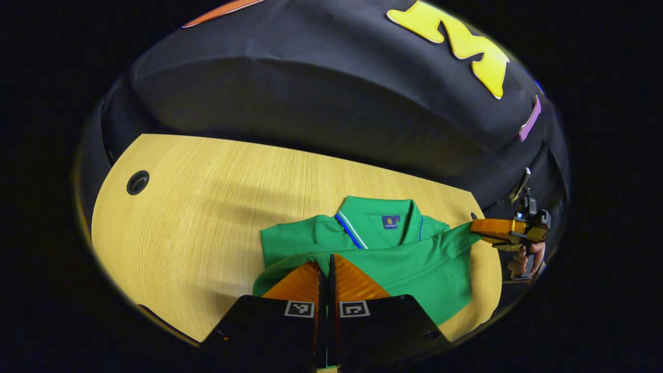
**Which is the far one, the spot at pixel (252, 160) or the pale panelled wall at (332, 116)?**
Can't see any pale panelled wall

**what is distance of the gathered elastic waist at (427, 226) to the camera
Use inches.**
Not in view

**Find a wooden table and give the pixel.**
(207, 207)

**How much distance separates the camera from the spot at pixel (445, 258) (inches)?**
8.2 in

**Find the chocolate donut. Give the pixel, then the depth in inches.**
Can't see any chocolate donut

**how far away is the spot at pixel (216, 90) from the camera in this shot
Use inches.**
6.4 in

